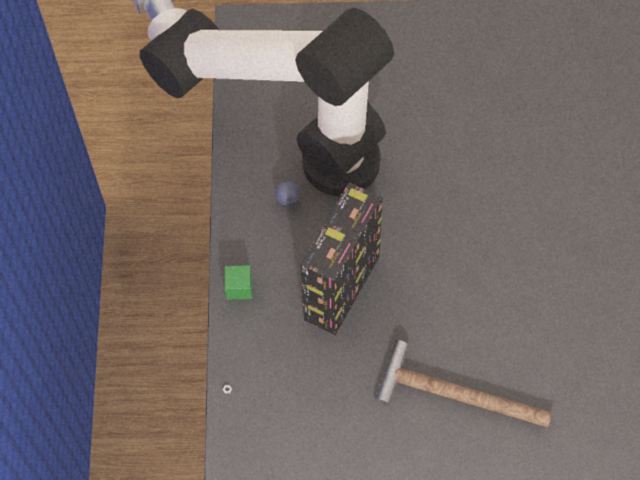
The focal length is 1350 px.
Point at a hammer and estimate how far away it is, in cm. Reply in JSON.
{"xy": [449, 390], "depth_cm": 221.6}
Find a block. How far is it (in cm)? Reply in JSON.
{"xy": [238, 282], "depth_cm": 229.0}
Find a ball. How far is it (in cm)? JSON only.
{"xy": [287, 193], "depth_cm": 237.0}
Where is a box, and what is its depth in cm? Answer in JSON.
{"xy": [341, 258], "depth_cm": 211.1}
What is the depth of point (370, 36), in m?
2.091
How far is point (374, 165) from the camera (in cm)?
239.8
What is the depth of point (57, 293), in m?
2.737
